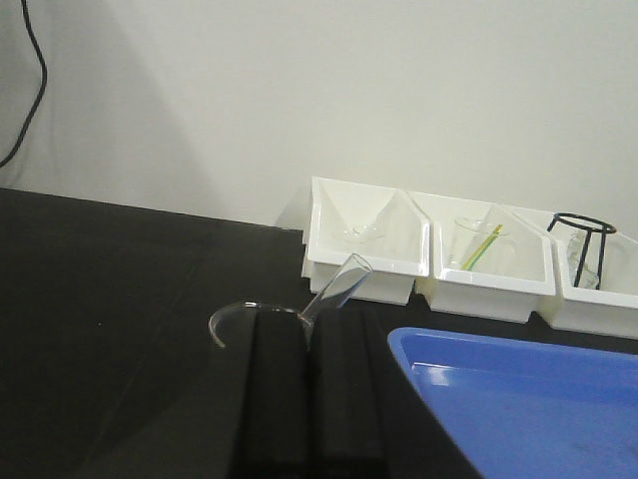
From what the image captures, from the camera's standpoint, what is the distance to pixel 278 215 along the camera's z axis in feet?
2.91

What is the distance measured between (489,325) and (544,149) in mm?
384

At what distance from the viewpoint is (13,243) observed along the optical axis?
0.65 m

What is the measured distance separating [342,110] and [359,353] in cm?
77.6

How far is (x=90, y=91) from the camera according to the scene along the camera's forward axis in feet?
2.68

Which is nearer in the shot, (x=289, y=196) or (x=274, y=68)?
(x=274, y=68)

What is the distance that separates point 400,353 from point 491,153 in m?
0.51

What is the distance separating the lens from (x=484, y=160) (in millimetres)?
861

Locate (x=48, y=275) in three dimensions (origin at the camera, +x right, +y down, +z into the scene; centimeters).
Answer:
(-32.1, 4.2, 58.1)

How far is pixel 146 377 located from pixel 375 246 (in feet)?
1.45

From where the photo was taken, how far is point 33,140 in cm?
83.9

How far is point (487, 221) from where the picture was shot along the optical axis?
81.6cm

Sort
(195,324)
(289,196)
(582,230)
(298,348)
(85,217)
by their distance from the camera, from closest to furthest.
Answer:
(298,348) → (195,324) → (582,230) → (85,217) → (289,196)

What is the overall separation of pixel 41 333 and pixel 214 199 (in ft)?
1.46

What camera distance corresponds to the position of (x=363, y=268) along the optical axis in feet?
1.30

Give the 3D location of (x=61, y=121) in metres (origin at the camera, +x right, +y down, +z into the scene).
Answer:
(-0.443, -0.203, 0.830)

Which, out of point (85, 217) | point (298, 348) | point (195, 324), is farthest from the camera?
point (85, 217)

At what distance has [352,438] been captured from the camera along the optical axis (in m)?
0.07

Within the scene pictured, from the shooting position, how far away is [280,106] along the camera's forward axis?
2.716 feet

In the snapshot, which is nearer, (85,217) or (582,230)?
(582,230)

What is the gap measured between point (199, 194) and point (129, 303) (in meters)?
0.36

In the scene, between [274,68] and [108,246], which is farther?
[274,68]

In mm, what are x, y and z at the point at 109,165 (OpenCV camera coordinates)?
(-369, -130, 855)
